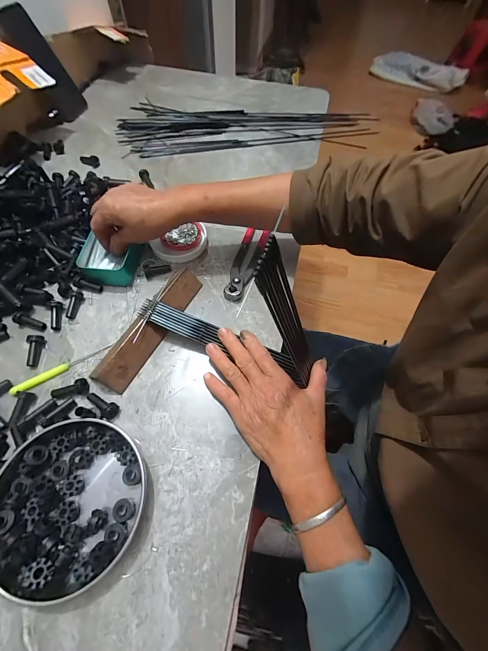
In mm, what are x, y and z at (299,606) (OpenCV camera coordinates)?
(161, 822, 788)

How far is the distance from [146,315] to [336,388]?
15.92 inches

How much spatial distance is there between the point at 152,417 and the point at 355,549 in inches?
9.13

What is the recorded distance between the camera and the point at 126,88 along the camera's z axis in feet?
2.307

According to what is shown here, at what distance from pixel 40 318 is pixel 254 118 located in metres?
0.630

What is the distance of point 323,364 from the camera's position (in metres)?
0.333

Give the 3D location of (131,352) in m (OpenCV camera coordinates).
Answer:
(-0.136, 0.033, 0.326)

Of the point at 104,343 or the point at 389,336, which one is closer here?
the point at 104,343

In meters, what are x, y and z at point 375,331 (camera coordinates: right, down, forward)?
(0.640, 0.029, 1.314)

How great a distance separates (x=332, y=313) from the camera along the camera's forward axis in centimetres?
135.3

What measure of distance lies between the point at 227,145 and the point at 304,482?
0.637m

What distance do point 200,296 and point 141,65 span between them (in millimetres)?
825

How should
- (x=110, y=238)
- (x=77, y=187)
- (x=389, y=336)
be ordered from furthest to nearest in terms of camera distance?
(x=389, y=336)
(x=77, y=187)
(x=110, y=238)

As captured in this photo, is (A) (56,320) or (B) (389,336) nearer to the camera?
(A) (56,320)

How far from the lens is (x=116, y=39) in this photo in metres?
0.670

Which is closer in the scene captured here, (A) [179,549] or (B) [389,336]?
(A) [179,549]

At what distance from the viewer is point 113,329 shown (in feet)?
1.187

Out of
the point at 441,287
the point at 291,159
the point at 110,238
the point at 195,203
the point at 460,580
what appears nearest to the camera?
the point at 460,580

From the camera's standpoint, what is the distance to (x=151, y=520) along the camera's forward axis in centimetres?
26.4

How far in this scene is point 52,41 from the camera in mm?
628

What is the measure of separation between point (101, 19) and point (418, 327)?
4.841ft

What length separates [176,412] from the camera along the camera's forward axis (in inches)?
12.28

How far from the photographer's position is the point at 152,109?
2.088 ft
